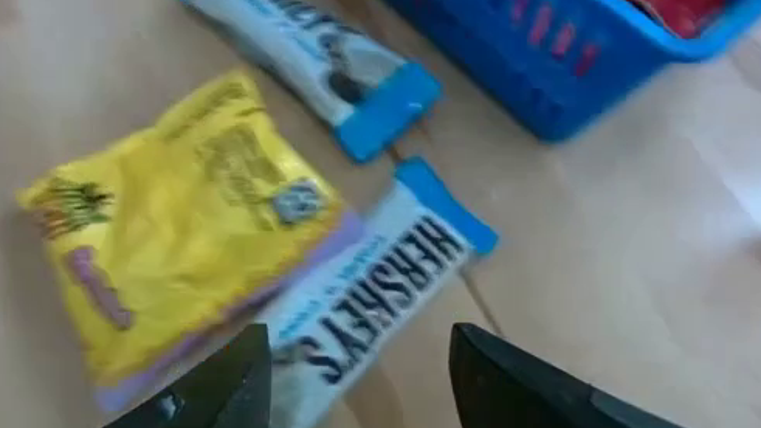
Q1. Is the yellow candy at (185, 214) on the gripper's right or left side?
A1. Hmm, left.

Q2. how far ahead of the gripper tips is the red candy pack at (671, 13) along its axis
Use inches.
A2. Close to 3.2 inches.

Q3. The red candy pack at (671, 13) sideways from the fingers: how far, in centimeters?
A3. It's 9.9 centimeters to the right.

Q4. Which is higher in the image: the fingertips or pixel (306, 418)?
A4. The fingertips are higher in the image.

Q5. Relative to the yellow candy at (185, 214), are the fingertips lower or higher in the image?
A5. In the image, the fingertips appear lower than the yellow candy at (185, 214).

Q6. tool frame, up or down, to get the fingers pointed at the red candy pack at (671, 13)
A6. It's up in the gripper's frame.

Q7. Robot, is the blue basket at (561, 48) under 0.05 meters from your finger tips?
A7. No

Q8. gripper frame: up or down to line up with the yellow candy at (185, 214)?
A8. Move up.

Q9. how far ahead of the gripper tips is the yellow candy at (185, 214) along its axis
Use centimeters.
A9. 2.4 centimeters more.

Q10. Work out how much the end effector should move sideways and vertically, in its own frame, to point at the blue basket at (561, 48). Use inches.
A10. You'd move 1.8 inches to the right and 2.4 inches up.

